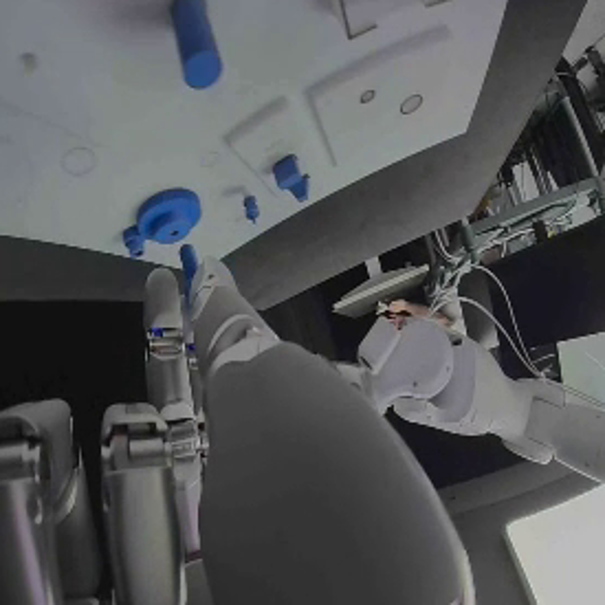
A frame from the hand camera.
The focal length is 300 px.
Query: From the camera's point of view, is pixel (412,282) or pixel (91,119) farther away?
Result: pixel (412,282)
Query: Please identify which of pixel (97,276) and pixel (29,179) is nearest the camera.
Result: pixel (29,179)
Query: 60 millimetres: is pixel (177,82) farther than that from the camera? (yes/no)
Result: yes
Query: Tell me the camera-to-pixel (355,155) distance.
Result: 299 millimetres
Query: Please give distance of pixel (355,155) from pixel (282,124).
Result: 107 millimetres
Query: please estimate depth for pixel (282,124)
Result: 217 millimetres
